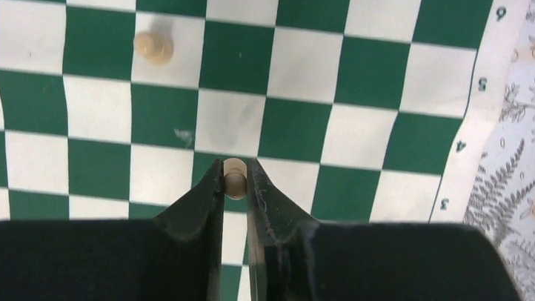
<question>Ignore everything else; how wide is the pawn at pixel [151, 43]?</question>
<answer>1.4cm</answer>
